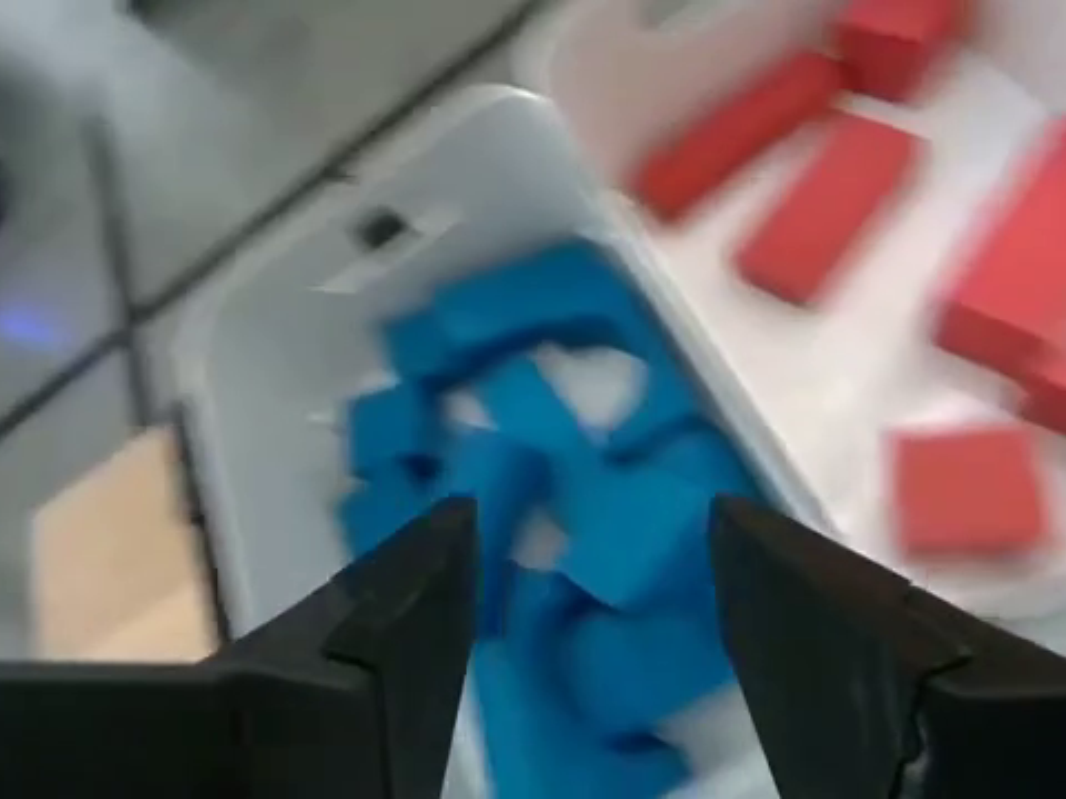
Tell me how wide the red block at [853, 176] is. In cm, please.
2.6 cm.
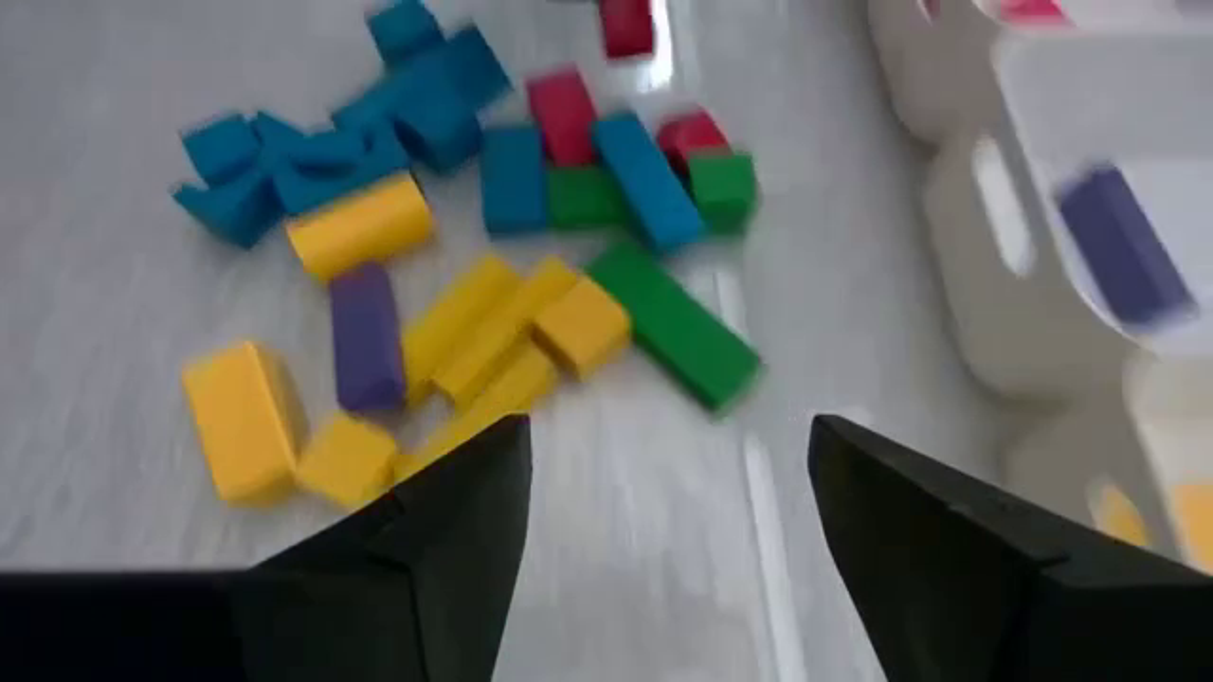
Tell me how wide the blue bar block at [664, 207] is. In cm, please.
2.4 cm.
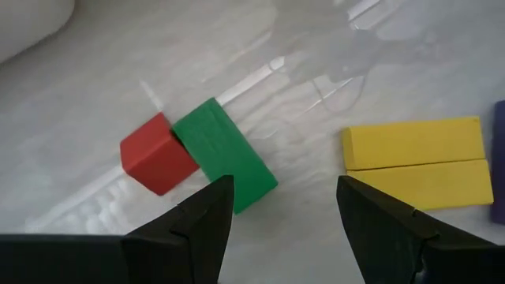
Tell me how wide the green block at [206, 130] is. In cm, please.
2.8 cm.
